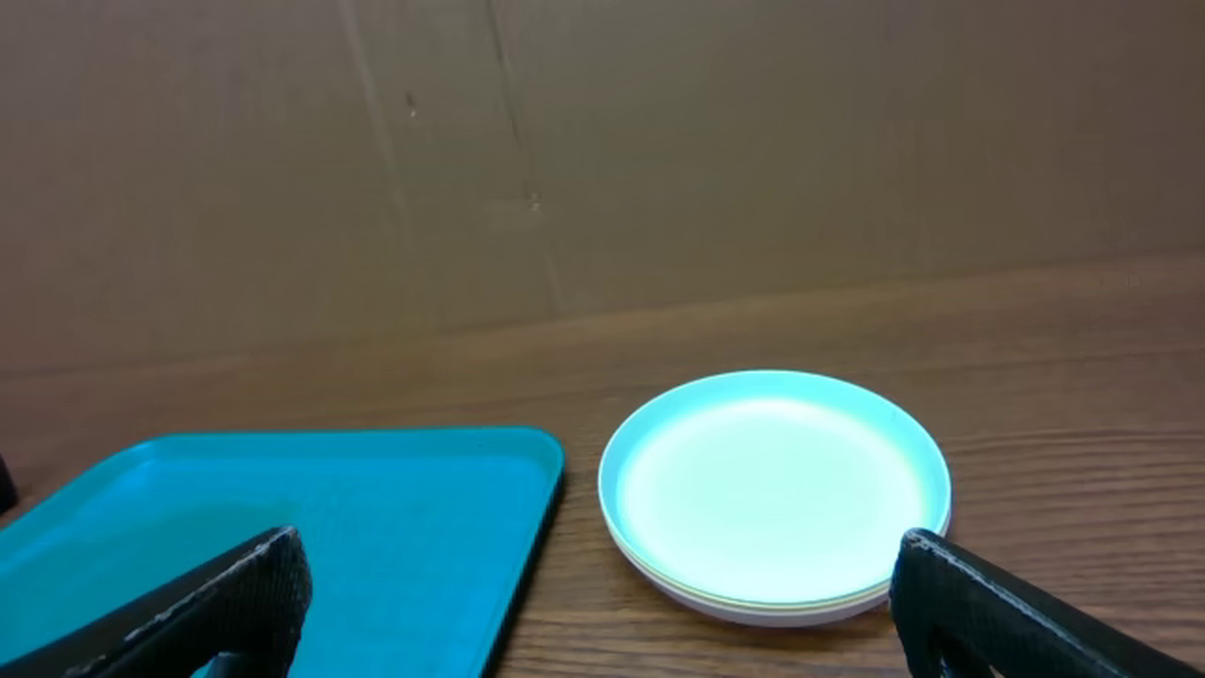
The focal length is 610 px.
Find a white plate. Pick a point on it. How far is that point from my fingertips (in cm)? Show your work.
Where the fingertips would meet: at (595, 561), depth ≈ 9.5 cm
White plate: at (772, 473), depth ≈ 36.0 cm
Forward = object depth - fingertip depth = 36.0 - 9.5 = 26.5 cm
Right of the fingertips ≈ 10.4 cm
Down from the fingertips ≈ 4.6 cm
Total distance = sqrt(forward^2 + right^2 + down^2) = sqrt(26.5^2 + 10.4^2 + 4.6^2) = 28.8 cm
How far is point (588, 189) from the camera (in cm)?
59.5
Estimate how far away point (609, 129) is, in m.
0.568
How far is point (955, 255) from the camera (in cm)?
56.8
